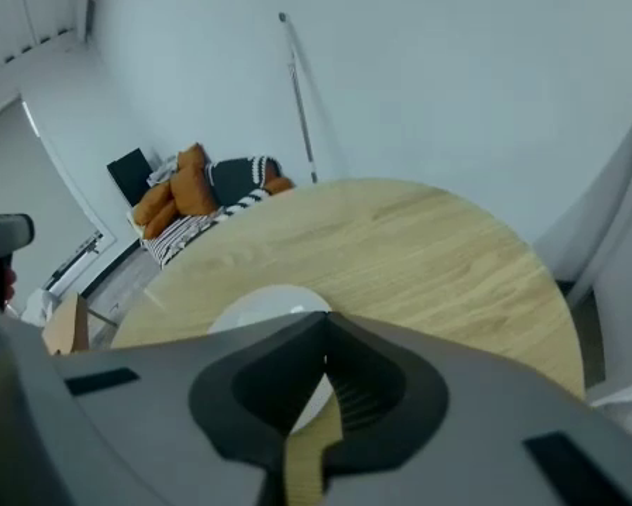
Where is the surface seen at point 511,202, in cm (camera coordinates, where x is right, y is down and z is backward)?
(59.6, -12.8, -48.6)

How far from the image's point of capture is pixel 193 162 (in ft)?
4.004

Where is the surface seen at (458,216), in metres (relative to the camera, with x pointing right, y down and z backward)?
(0.181, -0.041, -0.235)

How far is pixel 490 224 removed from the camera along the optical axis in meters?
0.205

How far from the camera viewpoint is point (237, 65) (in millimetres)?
629

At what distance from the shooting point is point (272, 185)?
3.138ft

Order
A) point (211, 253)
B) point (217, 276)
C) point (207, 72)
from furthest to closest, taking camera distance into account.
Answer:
point (207, 72), point (211, 253), point (217, 276)

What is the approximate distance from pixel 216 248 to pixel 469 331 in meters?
0.394

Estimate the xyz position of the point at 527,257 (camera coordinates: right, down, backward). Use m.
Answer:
(0.210, 0.015, -0.159)

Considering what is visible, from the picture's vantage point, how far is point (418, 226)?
251 millimetres

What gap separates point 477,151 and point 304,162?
65.2 cm

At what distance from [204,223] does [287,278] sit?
3.860 ft

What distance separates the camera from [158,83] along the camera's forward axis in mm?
974

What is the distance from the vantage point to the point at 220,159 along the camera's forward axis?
1.209 metres

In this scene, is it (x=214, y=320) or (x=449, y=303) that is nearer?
(x=449, y=303)

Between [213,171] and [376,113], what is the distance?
3.624ft

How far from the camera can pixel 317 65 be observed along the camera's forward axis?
49.7 cm

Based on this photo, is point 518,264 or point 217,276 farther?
point 217,276

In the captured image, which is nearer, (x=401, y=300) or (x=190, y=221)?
(x=401, y=300)

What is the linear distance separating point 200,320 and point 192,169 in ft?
4.280

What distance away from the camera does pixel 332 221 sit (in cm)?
32.1

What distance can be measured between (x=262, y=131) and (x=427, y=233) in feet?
2.875

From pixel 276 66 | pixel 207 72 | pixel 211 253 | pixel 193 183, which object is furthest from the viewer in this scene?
pixel 193 183
